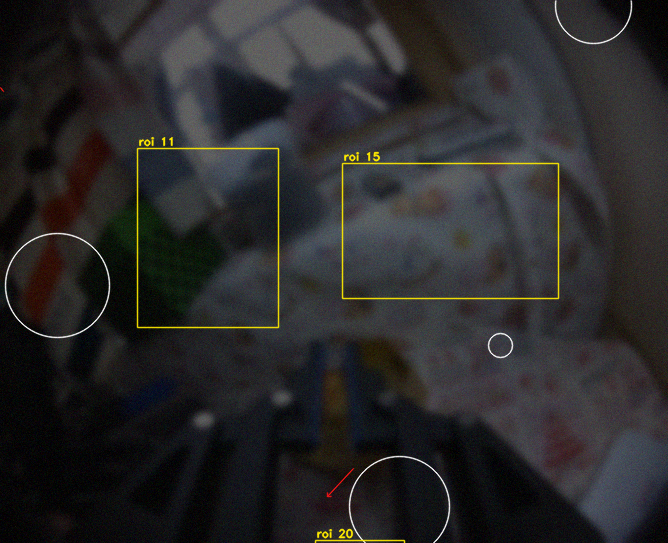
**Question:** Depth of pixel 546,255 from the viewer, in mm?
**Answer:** About 174 millimeters

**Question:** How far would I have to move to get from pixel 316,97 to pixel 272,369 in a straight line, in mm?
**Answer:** About 372 millimeters

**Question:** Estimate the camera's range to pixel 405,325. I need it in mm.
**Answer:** About 236 millimeters

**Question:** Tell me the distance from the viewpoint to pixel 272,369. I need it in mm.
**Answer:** About 290 millimeters

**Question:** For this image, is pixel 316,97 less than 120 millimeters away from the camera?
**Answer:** No

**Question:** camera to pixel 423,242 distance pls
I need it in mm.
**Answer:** About 182 millimeters

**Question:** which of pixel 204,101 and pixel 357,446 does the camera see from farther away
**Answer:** Pixel 204,101

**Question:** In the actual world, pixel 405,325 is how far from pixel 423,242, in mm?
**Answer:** About 89 millimeters

